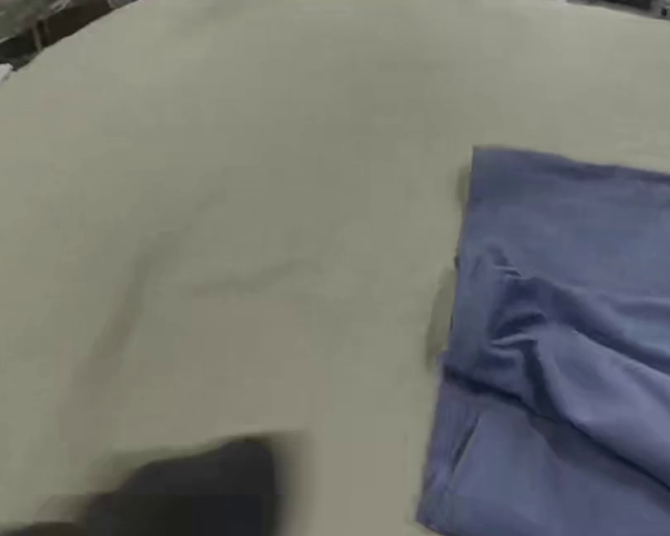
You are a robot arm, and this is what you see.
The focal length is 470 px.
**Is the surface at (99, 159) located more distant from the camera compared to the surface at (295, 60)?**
no

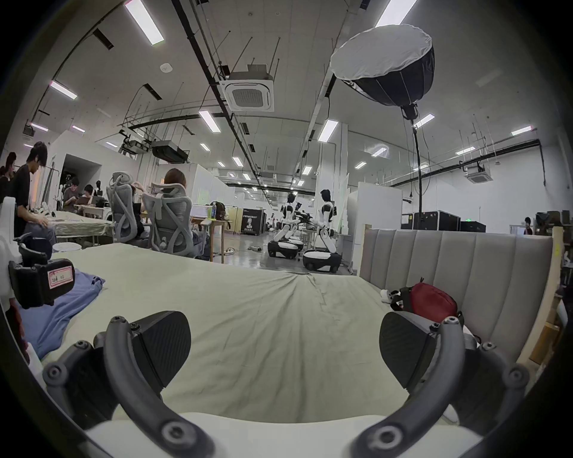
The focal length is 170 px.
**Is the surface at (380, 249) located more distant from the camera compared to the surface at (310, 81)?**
no

